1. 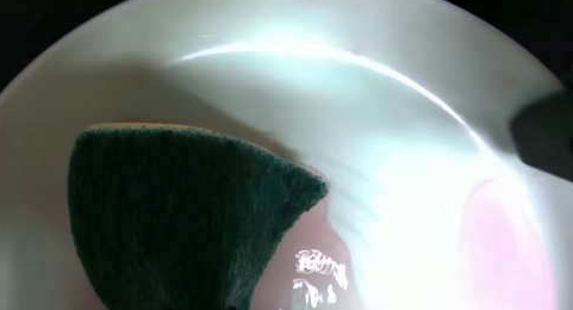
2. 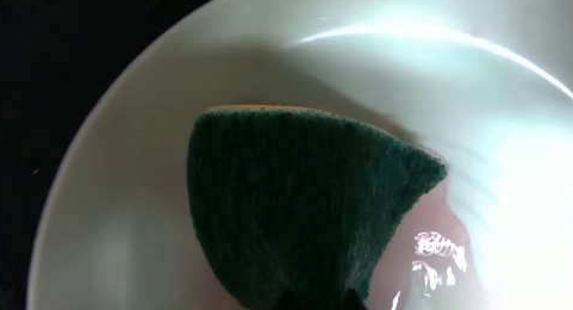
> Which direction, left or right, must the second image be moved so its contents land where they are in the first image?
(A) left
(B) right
A
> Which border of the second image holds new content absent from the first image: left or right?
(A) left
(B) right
A
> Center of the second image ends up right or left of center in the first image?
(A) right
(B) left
B
